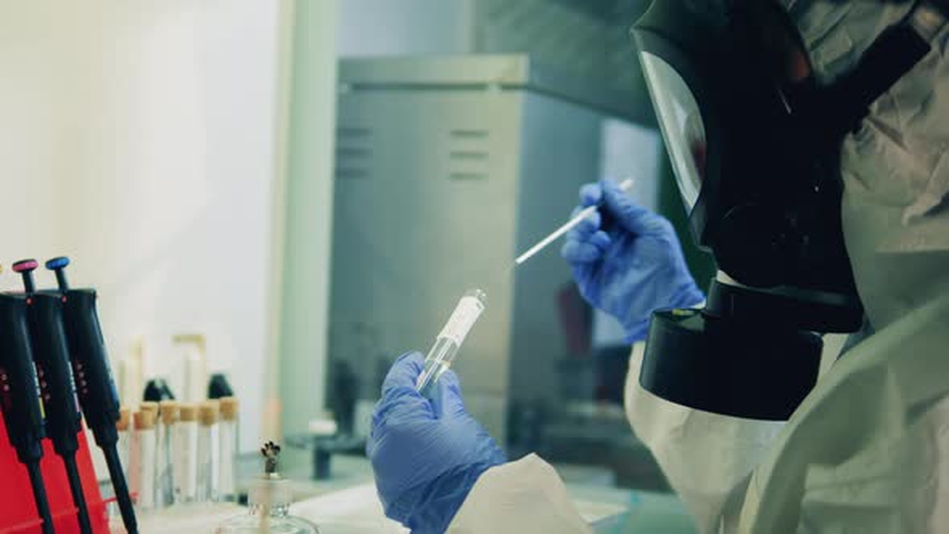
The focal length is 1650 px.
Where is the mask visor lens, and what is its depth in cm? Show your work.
Pixel: (677, 124)
Opposite edges: (658, 57), (694, 205)
Apparent span = √((694 - 658)² + (205 - 57)²) = 152 px
Physical span ≈ 11.1 cm
Distance from the camera = focal length × physical span / apparent span = 1650 × 11.1 / 152 = 120.5 cm
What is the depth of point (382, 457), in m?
1.28
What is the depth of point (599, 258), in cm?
170.3
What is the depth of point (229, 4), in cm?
175.8
